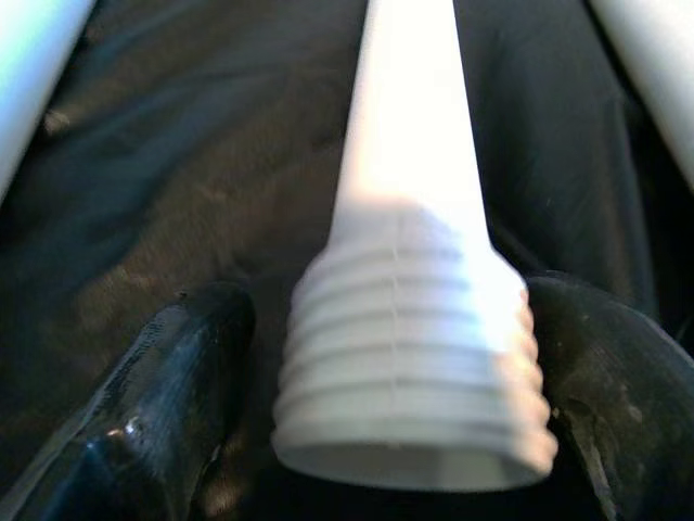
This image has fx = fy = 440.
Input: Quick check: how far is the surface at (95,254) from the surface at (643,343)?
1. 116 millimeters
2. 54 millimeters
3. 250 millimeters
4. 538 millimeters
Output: 1
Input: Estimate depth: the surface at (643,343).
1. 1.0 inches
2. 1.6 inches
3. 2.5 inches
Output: 3
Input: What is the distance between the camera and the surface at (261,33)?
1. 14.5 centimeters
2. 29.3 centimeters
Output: 1
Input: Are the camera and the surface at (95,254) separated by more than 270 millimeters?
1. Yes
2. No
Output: 2
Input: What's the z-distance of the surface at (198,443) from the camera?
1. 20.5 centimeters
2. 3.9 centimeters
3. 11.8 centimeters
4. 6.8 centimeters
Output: 4
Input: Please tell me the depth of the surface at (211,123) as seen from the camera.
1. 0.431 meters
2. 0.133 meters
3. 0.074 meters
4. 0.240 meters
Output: 2
